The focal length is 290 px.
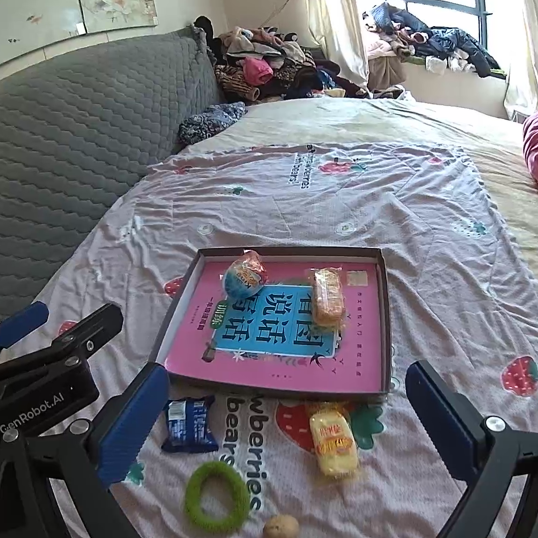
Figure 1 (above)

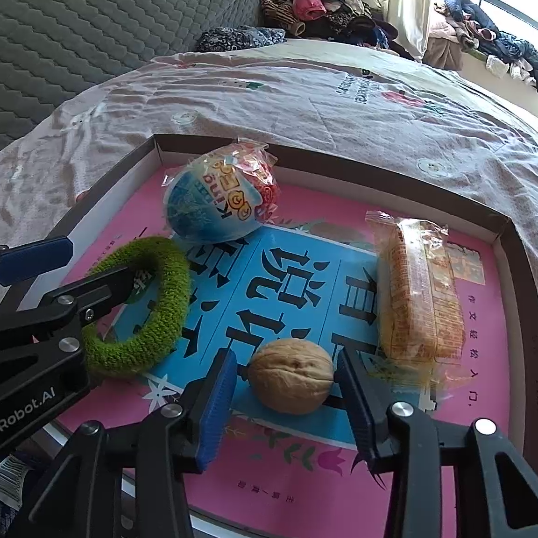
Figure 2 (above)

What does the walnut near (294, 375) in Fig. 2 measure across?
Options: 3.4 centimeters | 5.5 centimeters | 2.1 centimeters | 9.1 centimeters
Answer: 3.4 centimeters
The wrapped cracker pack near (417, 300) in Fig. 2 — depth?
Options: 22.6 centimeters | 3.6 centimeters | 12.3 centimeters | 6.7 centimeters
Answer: 12.3 centimeters
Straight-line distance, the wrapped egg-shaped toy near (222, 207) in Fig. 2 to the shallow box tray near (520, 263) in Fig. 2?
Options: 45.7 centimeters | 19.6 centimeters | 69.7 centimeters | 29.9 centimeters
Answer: 19.6 centimeters
